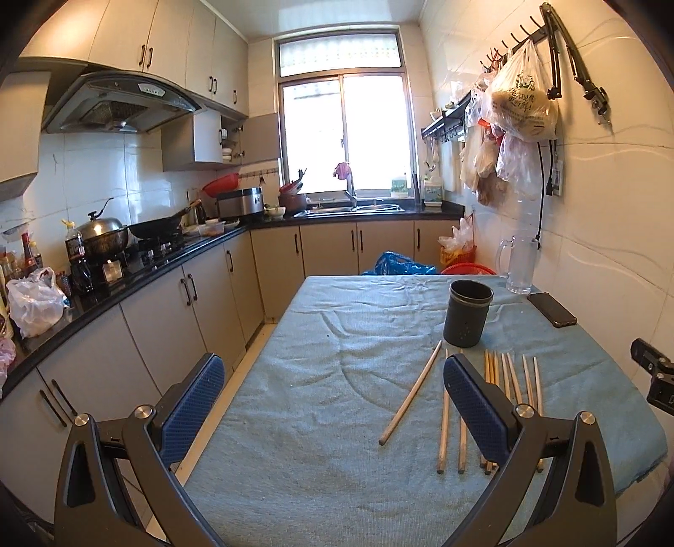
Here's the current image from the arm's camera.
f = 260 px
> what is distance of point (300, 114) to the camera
194.3cm
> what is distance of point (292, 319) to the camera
54.9cm
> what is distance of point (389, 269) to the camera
110.9cm
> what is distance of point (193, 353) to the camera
103.1cm
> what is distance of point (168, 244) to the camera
114.6cm
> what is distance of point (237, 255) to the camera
149.7cm
